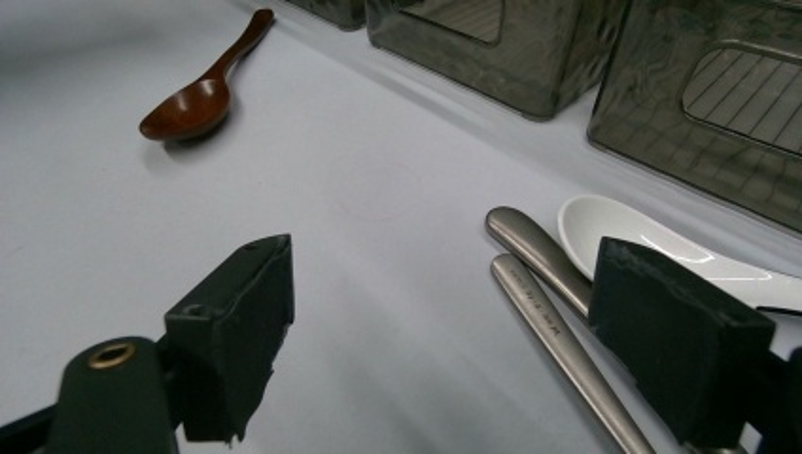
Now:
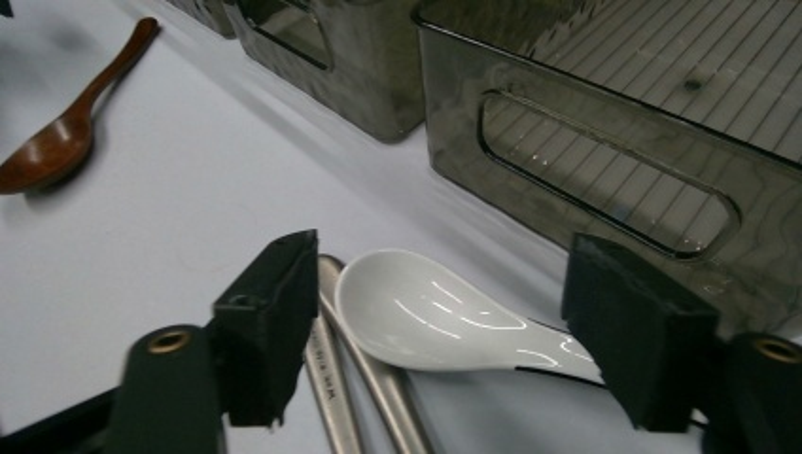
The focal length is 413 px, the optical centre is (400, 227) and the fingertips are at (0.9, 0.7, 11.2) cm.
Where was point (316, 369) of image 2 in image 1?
[531, 308]
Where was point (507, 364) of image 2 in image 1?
[755, 306]
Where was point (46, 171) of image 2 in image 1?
[195, 121]
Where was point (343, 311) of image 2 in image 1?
[570, 245]
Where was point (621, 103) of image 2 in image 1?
out of view
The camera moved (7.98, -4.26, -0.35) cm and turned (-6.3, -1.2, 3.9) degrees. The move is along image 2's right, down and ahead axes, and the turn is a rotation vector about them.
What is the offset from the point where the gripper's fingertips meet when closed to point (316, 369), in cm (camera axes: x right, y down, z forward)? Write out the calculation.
In image 1: (531, 308)
Lens distortion: small
Without the rotation = (531, 308) rotated by (6.3, 1.2, -3.9) degrees = (542, 253)
Shift in x = 542 - 316 = 226 px
Pixels from centre = 542 - 400 = 142 px
Depth = (focal length * move right - pixels from centre * move ahead) / shift = (413 * 7.98 - 142 * (-0.35)) / 226 = (3295.74 - (-49.7)) / 226 = 3345.44 / 226 = 14.8 cm
Right of the camera = (x - centre x) * depth / focal length = (316 - 400) * 14.8 / 413 = -3.0 cm
Down from the camera = (y - centre y) * depth / focal length = (369 - 227) * 14.8 / 413 = 5.1 cm
From the fingertips = (right, down, depth) - fingertips = (-3.0, 5.1, 14.8) - (0.9, 0.7, 11.2) = (-3.9, 4.4, 3.6) cm
Would closing now pinch that exact spot? no
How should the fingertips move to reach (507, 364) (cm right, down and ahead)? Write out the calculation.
In image 1: (755, 306)
Lens distortion: small
Without the rotation = (755, 306) rotated by (6.3, 1.2, -3.9) degrees = (769, 236)
Shift in x = 769 - 507 = 262 px
Pixels from centre = 769 - 400 = 369 px
Depth = (focal length * move right - pixels from centre * move ahead) / shift = (413 * 7.98 - 369 * (-0.35)) / 262 = (3295.74 - (-129.15)) / 262 = 3424.89 / 262 = 13.1 cm
Right of the camera = (x - centre x) * depth / focal length = (507 - 400) * 13.1 / 413 = 3.4 cm
Down from the camera = (y - centre y) * depth / focal length = (364 - 227) * 13.1 / 413 = 4.3 cm
From the fingertips = (right, down, depth) - fingertips = (3.4, 4.3, 13.1) - (0.9, 0.7, 11.2) = (2.5, 3.6, 1.9) cm
Would closing now pinch that exact spot? no
